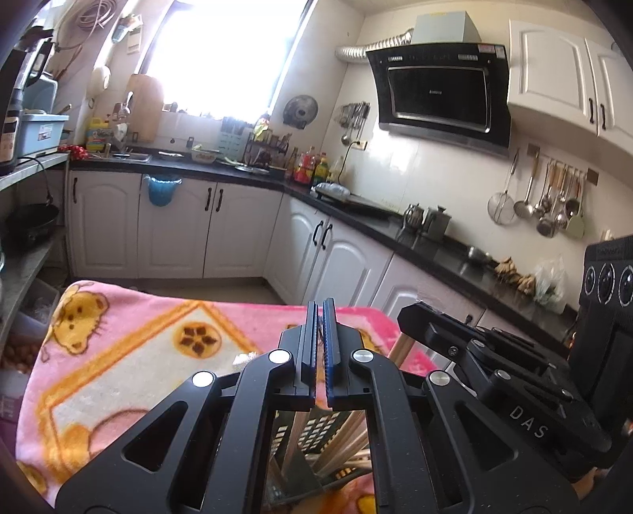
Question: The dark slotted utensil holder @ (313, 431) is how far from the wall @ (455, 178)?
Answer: From the wall @ (455, 178) to the dark slotted utensil holder @ (313, 431) it is 1363 mm.

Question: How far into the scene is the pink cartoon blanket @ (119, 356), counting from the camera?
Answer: Relative to the camera, the pink cartoon blanket @ (119, 356) sits at a depth of 266 mm.

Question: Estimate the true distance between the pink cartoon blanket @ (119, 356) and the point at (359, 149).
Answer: The distance from the pink cartoon blanket @ (119, 356) to the point at (359, 149) is 1841 mm.

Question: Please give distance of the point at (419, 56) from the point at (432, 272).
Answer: The estimated distance from the point at (432, 272) to the point at (419, 56) is 1151 mm.

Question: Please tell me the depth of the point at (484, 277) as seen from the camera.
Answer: The camera sees the point at (484, 277) at a depth of 740 mm.

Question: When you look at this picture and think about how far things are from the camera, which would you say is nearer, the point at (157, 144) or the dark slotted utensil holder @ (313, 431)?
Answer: Weighing the point at (157, 144) against the dark slotted utensil holder @ (313, 431) for camera distance, the nearer is the dark slotted utensil holder @ (313, 431).

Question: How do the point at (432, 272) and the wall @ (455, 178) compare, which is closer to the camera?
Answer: Measured from the camera, the closer of the point at (432, 272) and the wall @ (455, 178) is the point at (432, 272).

